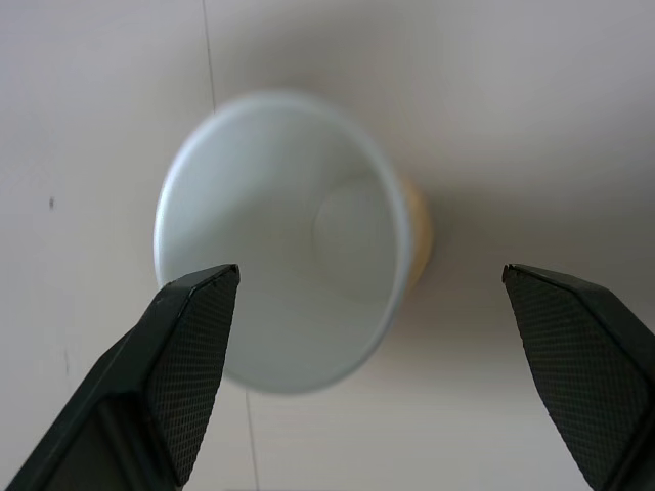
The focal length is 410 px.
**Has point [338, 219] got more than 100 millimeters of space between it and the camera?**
Yes.

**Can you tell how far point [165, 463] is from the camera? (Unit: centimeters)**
6.4

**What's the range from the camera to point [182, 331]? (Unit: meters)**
0.068

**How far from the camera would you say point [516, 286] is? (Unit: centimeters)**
9.7

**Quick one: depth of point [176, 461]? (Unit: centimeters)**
6.6

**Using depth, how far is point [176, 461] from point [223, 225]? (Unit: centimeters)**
8.4

